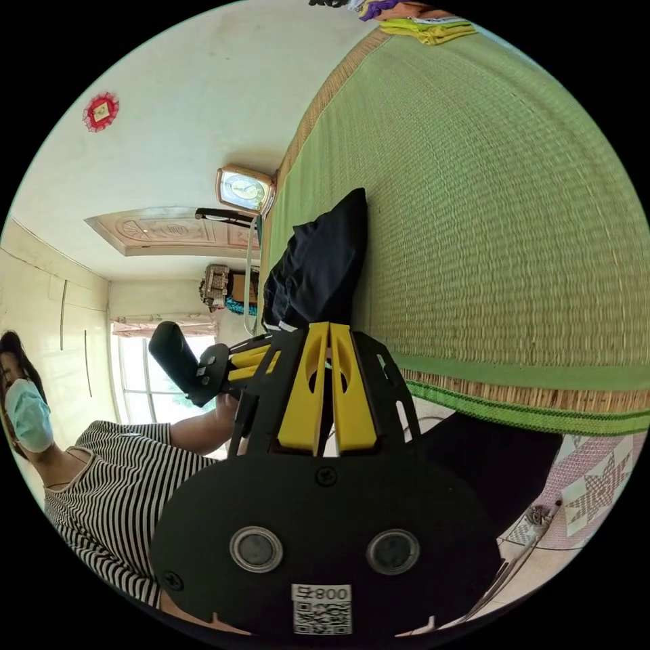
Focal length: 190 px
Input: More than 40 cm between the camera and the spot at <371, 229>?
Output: nope
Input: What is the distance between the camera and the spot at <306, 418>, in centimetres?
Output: 6.6 cm
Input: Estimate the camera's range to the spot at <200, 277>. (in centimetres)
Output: 244.5 cm
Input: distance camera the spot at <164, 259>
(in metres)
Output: 1.671 m
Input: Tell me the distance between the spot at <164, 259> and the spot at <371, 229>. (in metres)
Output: 2.578 m
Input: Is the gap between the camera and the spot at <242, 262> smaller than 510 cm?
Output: yep
